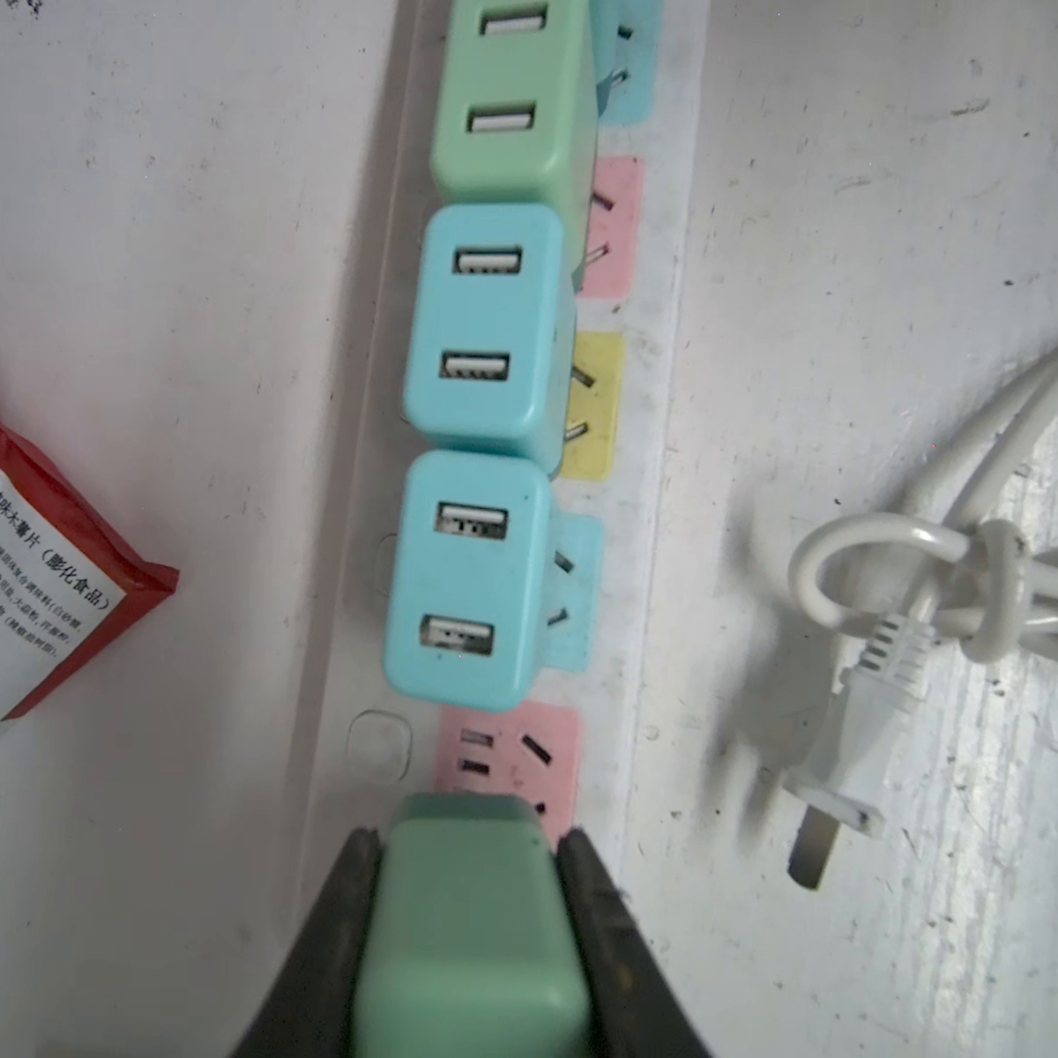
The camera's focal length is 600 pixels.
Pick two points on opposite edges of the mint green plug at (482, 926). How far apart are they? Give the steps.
Real span: about 2.3 cm
Edge pixels: (370, 926), (570, 926)
Apparent span = 570 - 370 = 200 px
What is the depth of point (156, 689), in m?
0.199
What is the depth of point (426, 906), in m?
0.072
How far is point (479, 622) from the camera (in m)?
0.099
